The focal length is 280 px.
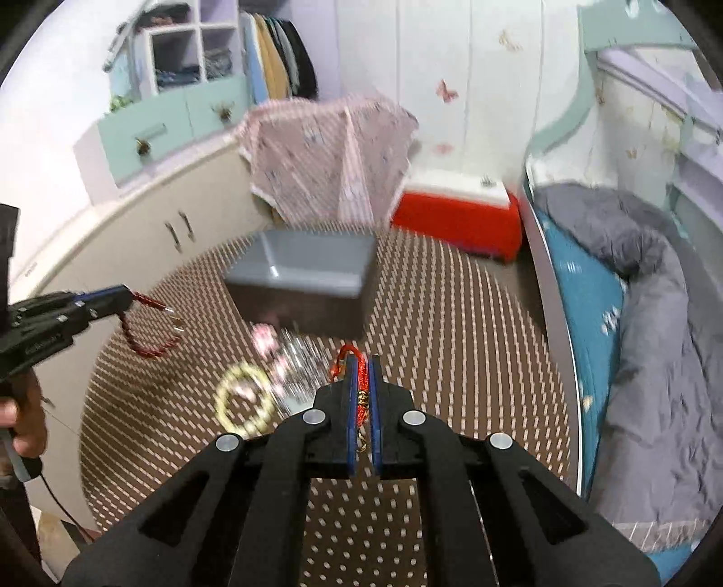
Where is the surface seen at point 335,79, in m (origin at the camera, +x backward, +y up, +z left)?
(-1.253, 1.234, 0.139)

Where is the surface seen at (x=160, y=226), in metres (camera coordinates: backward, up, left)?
(-0.719, 0.221, 0.648)

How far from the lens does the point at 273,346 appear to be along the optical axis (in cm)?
27.3

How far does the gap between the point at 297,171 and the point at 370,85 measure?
822mm

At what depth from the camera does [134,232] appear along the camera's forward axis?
0.626m

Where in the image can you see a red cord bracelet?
(362, 398)

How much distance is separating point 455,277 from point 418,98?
1445mm

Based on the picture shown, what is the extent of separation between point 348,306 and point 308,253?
0.073 meters

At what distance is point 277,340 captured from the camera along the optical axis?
0.278m

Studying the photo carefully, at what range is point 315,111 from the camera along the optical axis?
0.868 metres

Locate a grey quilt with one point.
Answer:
(654,339)

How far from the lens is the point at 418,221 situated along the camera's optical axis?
56.58 inches

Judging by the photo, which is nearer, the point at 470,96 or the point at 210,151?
the point at 210,151

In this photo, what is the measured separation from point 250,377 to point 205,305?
0.142m

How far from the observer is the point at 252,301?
274 millimetres

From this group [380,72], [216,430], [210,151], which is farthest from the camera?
[380,72]

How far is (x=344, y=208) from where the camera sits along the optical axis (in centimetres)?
99.3

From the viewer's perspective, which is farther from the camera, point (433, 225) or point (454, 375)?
point (433, 225)

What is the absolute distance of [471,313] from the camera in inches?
11.62

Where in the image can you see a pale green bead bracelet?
(244, 401)
